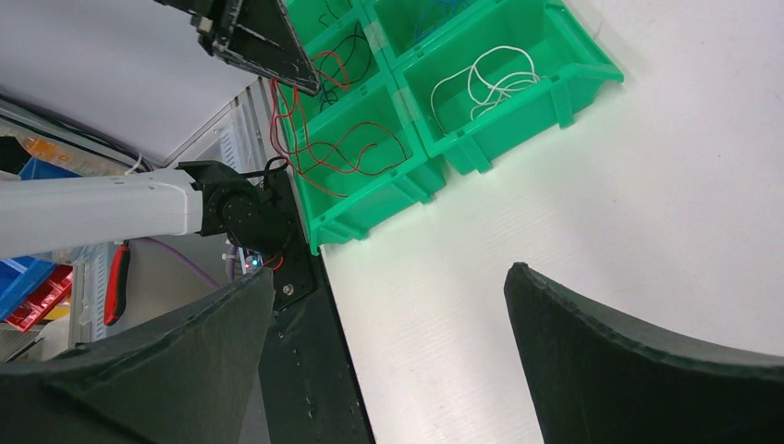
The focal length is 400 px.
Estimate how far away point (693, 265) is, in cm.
31.1
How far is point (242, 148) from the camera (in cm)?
65.6
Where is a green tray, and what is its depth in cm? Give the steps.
Pixel: (534, 25)
Endpoints: (419, 133), (579, 26)
Size in pixels = sqrt((579 - 419)**2 + (133 - 26)**2) = 192 px
True size ~ 18.5 cm
Distance from the camera = focal length * true size / size in pixels = 400 * 18.5 / 192 = 38.5 cm
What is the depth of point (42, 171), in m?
0.90
